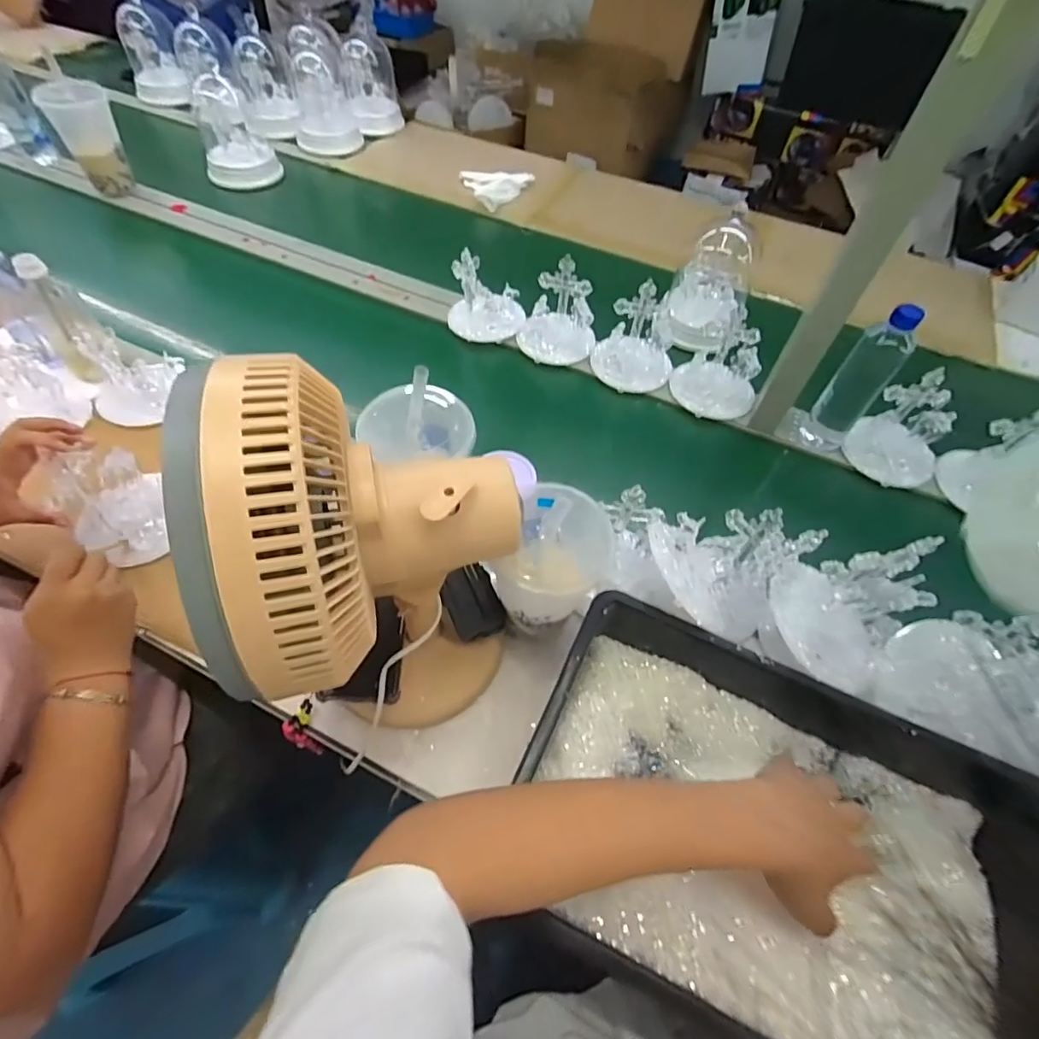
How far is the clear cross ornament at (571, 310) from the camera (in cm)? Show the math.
Opposite edges: (565, 254), (565, 367)
Real size ≈ 18.1 cm
Apparent size = 367 - 254 = 113 px
Focal length ≈ 520 px
Depth = focal length · real size / apparent size = 520 · 18.1 / 113 = 83.3 cm
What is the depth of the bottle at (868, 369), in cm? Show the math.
Opposite edges: (917, 305), (810, 448)
Real size ≈ 24.3 cm
Apparent size = √((917 - 810)² + (448 - 305)²) = 179 px
Depth = focal length · real size / apparent size = 520 · 24.3 / 179 = 70.6 cm
